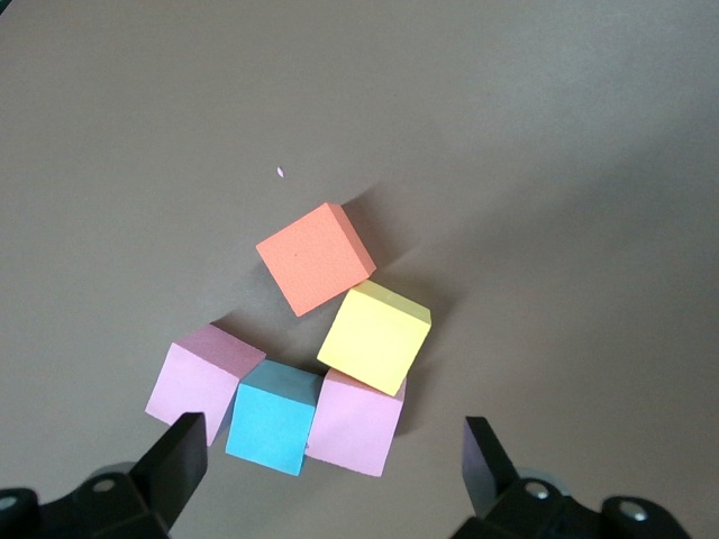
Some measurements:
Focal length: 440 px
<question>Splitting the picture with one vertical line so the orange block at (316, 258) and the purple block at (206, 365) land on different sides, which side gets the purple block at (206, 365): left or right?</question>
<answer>left</answer>
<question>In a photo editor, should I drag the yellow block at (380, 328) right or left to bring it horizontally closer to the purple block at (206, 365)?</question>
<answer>left</answer>
